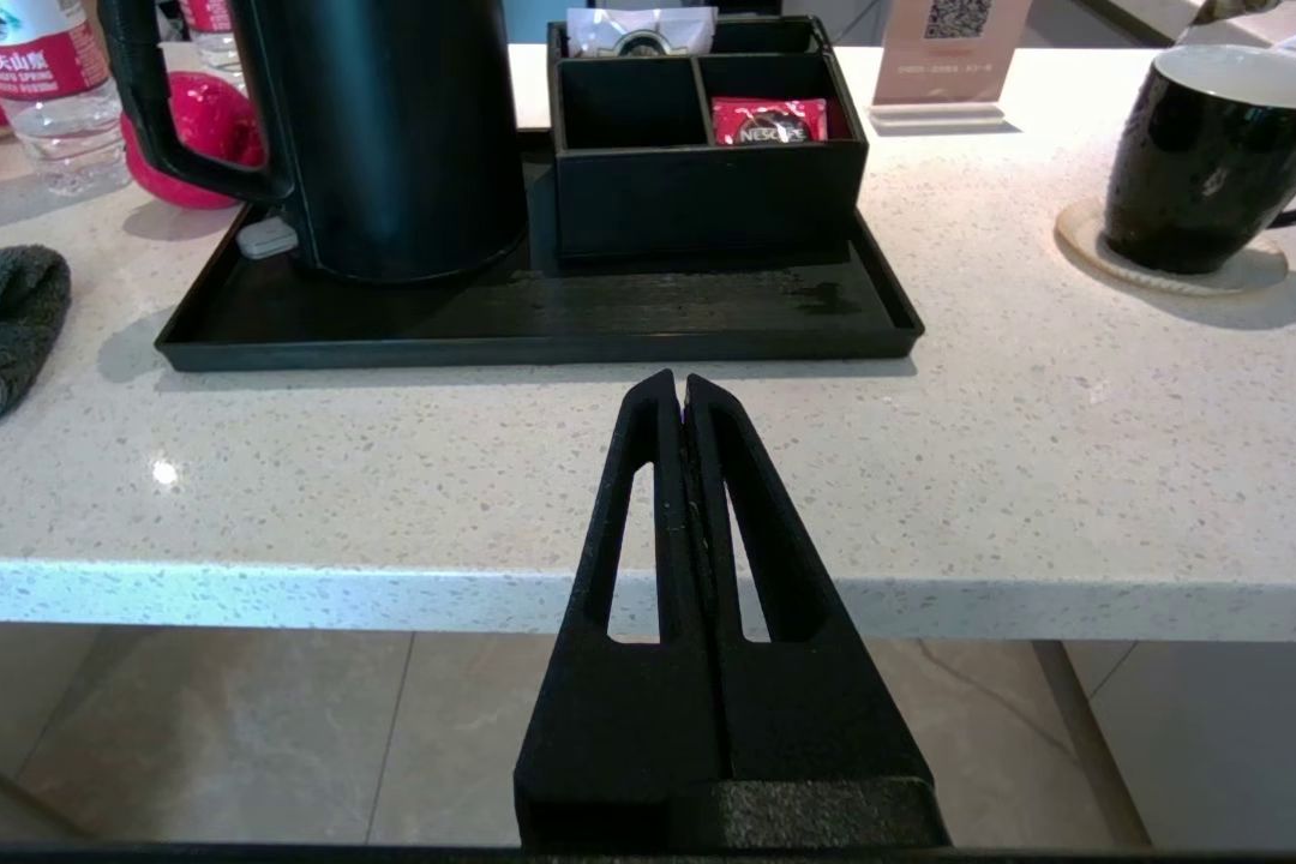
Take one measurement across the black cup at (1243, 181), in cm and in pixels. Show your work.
True size ≈ 10.7 cm
Opposite edges: (1233, 254), (1262, 49)
Apparent size = √((1262 - 1233)² + (254 - 49)²) = 207 px
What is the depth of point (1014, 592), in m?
0.286
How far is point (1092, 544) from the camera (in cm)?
29.5
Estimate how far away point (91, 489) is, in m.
0.317
